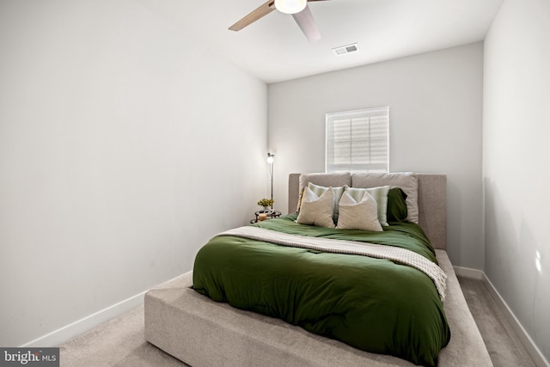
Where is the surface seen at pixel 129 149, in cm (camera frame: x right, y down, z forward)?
(-129, -30, 227)

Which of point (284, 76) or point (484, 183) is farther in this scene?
point (284, 76)

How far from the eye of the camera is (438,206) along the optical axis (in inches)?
114

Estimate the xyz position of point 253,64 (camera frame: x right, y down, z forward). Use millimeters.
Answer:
(-304, -1644, 3557)

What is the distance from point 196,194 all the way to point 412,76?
9.97ft

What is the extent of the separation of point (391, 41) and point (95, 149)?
10.4 feet

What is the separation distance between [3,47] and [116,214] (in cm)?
129

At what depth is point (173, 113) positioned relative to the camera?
2668 millimetres

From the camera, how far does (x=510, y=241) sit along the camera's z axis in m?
2.12

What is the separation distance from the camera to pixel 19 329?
1.64 metres

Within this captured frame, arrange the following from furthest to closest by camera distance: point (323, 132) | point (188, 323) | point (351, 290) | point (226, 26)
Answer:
point (323, 132) > point (226, 26) > point (188, 323) > point (351, 290)

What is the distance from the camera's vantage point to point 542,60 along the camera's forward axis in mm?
1604

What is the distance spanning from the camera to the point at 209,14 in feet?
7.93

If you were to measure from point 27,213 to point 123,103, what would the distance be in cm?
108

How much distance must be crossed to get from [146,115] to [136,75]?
35 cm

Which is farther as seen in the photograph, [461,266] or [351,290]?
[461,266]

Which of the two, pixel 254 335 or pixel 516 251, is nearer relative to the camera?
pixel 254 335

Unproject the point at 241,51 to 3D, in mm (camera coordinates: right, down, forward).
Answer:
(-412, -1636, 3191)

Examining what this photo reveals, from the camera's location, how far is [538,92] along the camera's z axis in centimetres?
166

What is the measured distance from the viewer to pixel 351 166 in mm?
3658

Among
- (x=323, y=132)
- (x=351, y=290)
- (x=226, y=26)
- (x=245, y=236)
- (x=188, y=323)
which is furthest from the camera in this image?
(x=323, y=132)

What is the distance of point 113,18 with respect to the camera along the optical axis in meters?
2.12

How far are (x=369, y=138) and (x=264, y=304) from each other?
9.19ft
